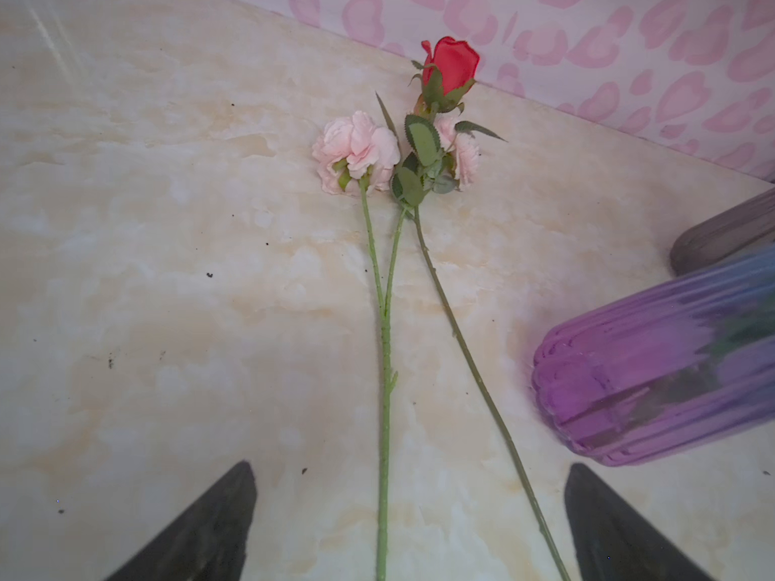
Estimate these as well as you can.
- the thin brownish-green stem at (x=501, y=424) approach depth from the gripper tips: 12.3 cm
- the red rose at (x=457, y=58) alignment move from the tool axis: 5.2 cm right, 12.6 cm up
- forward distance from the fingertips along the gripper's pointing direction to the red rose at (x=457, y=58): 30.6 cm
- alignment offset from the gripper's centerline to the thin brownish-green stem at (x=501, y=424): 7.4 cm right, 11.2 cm down
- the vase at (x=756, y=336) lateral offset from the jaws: 16.3 cm right
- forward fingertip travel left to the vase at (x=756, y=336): 6.6 cm
